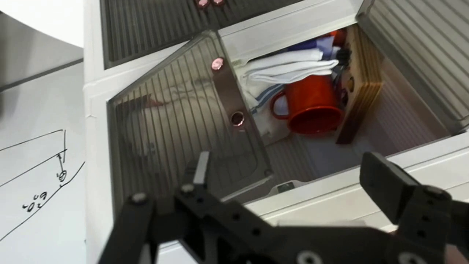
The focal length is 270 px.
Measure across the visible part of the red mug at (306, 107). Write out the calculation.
True span ≈ 11.2 cm
Endpoints: (277, 118), (335, 97)
Span in the image = √((335 − 277)² + (118 − 97)²) = 62 px
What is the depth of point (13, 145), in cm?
80.7
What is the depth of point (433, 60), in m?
0.303
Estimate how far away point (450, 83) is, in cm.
29.1
